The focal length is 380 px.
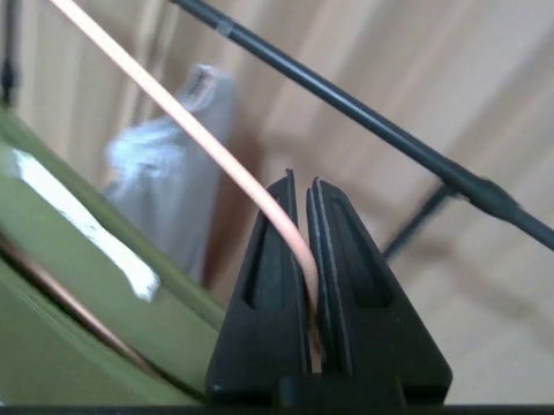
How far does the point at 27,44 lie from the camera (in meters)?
0.78

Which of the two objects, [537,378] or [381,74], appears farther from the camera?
[537,378]

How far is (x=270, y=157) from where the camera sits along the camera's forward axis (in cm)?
72.3

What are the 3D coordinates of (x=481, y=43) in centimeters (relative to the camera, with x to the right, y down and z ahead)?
(26.9, -21.6, 49.0)

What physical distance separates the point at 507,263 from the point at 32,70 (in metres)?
1.05

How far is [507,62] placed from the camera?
1.611ft

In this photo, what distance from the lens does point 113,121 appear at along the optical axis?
2.739 feet

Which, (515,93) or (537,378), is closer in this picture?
(515,93)

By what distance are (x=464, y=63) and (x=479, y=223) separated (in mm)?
277

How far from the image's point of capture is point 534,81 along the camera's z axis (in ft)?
1.61

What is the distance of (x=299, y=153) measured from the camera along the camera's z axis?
694 mm

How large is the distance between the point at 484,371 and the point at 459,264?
302 millimetres

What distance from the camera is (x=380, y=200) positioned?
68.9 cm

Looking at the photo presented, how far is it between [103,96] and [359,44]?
1.826ft

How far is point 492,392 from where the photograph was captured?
33.05 inches

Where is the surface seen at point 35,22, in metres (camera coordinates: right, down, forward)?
(-0.486, -0.372, 0.743)

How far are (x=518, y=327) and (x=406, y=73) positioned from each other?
54.6 cm

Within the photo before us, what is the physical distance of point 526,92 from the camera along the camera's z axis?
502 mm

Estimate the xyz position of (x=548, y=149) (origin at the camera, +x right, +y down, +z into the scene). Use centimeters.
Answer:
(38.9, -8.3, 53.2)

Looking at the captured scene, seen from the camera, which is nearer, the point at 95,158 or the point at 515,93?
the point at 515,93

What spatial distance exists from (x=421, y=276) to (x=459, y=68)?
402mm
